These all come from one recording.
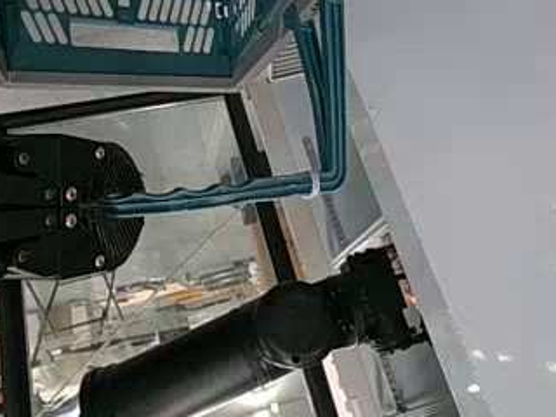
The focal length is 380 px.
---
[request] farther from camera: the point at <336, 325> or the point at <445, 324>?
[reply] the point at <336, 325>
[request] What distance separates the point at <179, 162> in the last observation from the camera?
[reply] 846 mm
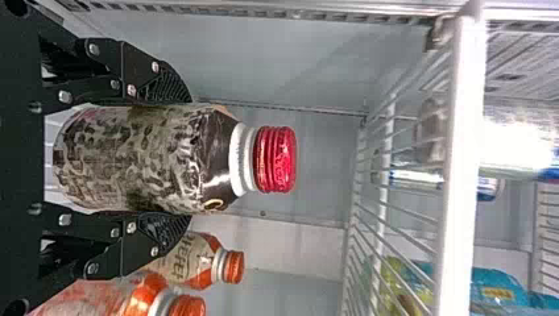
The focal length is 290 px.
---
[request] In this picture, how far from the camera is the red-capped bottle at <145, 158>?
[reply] 137 mm
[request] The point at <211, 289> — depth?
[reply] 495 mm
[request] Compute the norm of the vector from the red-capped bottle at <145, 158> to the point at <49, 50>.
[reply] 56 mm
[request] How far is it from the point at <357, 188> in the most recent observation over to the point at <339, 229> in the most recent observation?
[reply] 76 mm
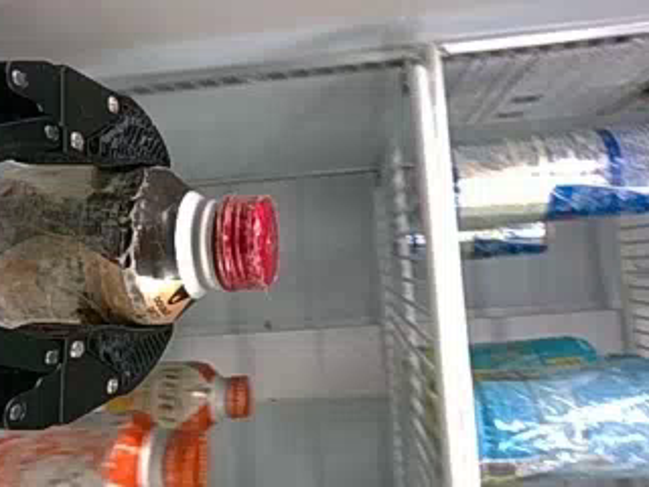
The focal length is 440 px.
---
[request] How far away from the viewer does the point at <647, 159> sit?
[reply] 241 mm
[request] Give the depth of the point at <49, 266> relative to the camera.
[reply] 140 mm
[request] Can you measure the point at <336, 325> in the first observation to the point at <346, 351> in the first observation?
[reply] 389 mm
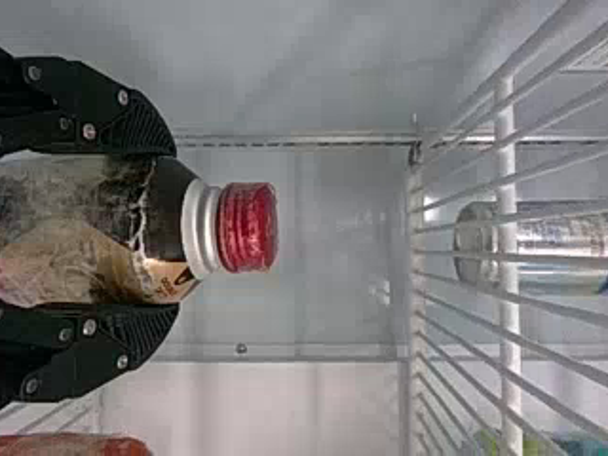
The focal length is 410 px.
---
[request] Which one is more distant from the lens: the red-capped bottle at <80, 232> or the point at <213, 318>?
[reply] the point at <213, 318>
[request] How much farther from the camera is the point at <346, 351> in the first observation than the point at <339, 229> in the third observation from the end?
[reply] 223 mm
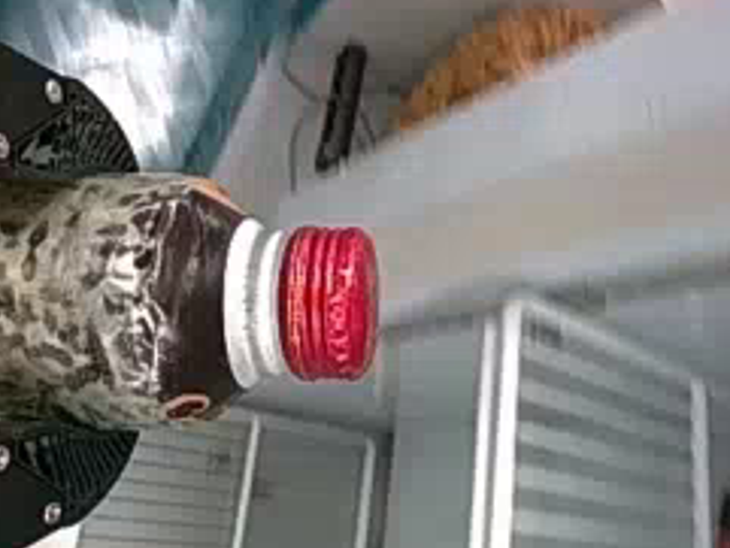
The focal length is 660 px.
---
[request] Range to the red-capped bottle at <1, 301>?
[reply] 146 mm
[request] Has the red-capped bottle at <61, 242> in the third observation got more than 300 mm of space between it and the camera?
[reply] no
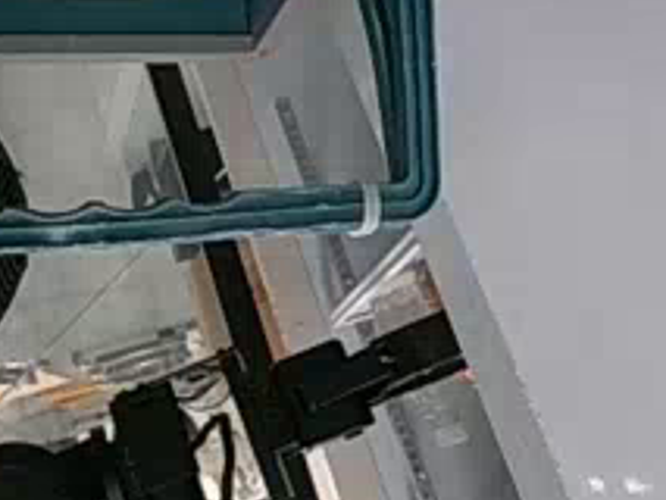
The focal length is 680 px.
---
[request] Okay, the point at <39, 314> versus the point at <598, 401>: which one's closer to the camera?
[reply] the point at <598, 401>
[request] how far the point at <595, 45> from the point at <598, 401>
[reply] 155 mm
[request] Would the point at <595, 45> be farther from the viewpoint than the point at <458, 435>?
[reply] no
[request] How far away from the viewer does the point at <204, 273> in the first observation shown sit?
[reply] 751 mm
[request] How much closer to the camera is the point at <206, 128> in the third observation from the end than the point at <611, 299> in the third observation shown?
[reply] 214 mm
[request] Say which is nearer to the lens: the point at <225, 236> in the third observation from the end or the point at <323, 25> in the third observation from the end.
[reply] the point at <225, 236> in the third observation from the end
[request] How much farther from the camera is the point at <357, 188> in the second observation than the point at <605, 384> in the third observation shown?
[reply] 199 mm
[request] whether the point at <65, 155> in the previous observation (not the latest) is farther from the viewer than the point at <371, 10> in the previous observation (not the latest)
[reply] no
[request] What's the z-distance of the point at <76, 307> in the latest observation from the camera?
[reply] 744 mm
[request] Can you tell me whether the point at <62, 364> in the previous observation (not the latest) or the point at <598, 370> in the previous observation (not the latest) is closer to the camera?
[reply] the point at <62, 364> in the previous observation (not the latest)
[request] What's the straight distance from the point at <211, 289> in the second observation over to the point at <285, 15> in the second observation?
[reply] 459 mm
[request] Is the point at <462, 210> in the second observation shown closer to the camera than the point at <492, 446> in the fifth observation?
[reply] yes
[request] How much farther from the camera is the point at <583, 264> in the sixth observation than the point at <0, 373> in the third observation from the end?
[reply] 191 mm
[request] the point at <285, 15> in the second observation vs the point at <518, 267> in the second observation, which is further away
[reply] the point at <518, 267> in the second observation
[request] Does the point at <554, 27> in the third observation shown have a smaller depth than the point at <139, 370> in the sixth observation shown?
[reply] yes
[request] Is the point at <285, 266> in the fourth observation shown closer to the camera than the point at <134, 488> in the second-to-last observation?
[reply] yes
